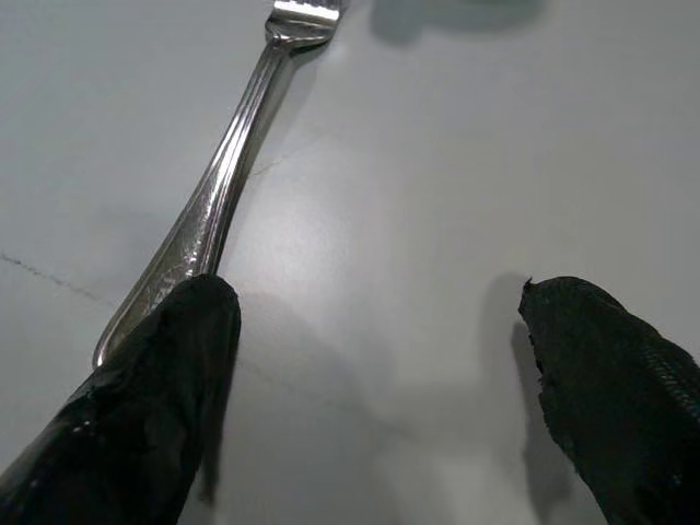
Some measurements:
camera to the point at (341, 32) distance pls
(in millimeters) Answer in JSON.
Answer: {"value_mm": 143}
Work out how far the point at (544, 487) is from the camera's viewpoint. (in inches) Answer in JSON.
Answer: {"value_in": 3.8}
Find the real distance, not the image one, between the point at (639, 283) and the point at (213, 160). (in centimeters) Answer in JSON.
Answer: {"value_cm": 11.6}
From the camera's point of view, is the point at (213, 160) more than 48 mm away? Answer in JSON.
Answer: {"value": true}
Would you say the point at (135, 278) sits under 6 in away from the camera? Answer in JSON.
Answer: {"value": true}
